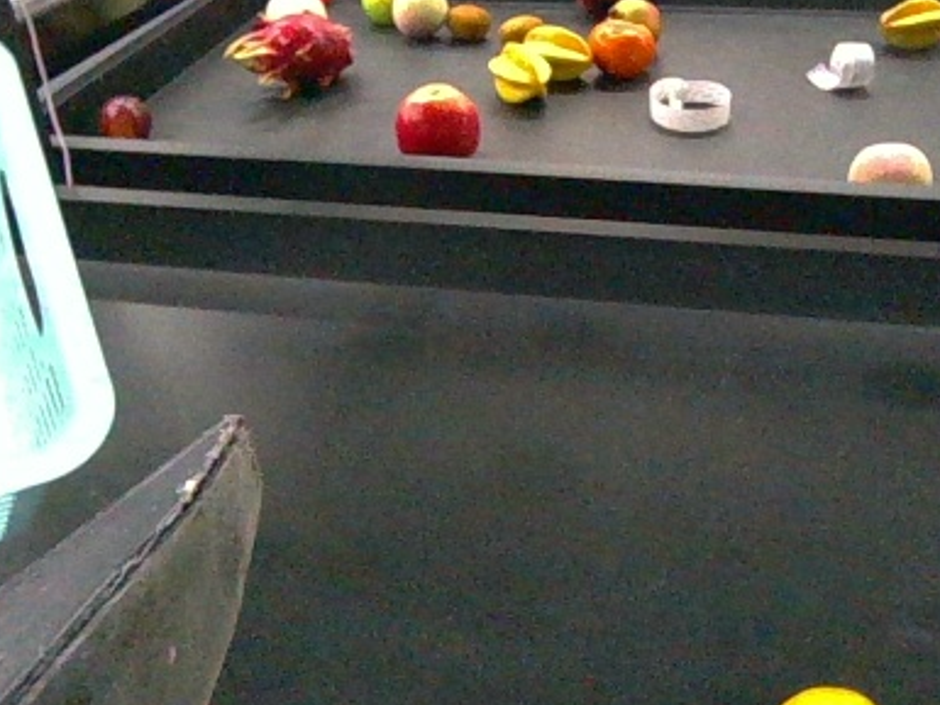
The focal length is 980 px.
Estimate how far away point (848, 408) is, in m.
0.731
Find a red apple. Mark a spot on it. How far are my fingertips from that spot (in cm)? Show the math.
Where the fingertips would meet: at (631, 440), depth ~ 10.0 cm
Red apple: at (438, 118), depth ~ 106.4 cm
Ahead = object depth - fingertip depth = 106.4 - 10.0 = 96.4 cm
Right of the fingertips ~ -13.6 cm
Down from the fingertips ~ -13.6 cm
Distance = sqrt(ahead**2 + right**2 + down**2) = sqrt(96.4**2 + (-13.6)**2 + (-13.6)**2) = 98.3 cm
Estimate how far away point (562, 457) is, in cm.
69.4
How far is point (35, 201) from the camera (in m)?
0.504
